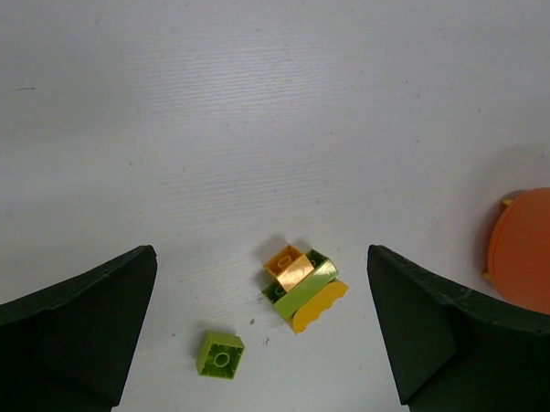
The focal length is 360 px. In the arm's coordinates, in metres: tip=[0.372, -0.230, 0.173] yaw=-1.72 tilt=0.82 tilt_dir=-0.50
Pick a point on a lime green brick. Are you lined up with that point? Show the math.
Lime green brick: at (220, 351)
Spot straight below the gripper: (199, 210)
Error right in the image ≈ 0.012 m
Error up in the image ≈ -0.120 m
Image right, in the arm's axes = (cos(yaw), sin(yaw)) = (cos(-1.72), sin(-1.72)) = (-0.149, -0.989)
Image up, in the arm's axes = (-sin(yaw), cos(yaw)) = (0.989, -0.149)
Move = error right × image right + error up × image up = 0.012 × (-0.149, -0.989) + (-0.120) × (0.989, -0.149) = (-0.120, 0.006) m
New position = tip + move = (0.372, -0.230) + (-0.120, 0.006) = (0.252, -0.224) m
Distance to move = √((-0.120)² + 0.006²) = 0.120 m
Lined up (within 0.02 m)? 0.120 ≥ 0.02, so no
